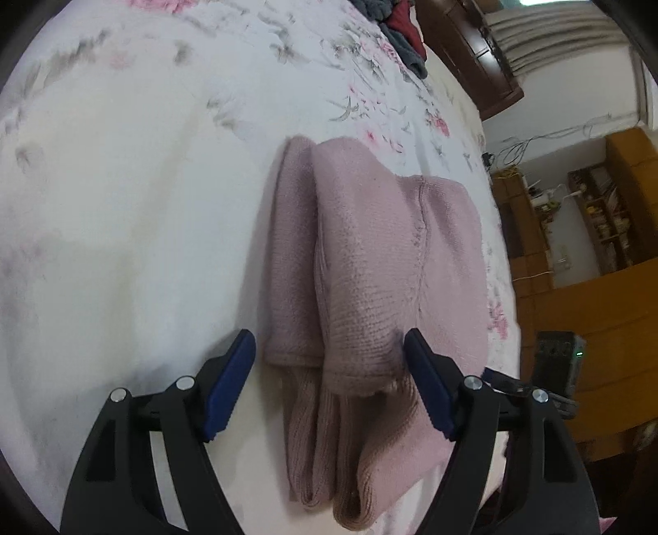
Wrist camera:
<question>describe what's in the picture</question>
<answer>A folded pink knit garment lies on a white floral sheet between two black gripper fingers, with wooden furniture and a curtain in the background.</answer>
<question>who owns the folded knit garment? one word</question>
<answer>Unknown</answer>
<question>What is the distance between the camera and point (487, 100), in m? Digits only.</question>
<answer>1.17</answer>
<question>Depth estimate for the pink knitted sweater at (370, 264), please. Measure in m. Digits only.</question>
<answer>0.12</answer>
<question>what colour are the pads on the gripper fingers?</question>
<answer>Dark blue</answer>
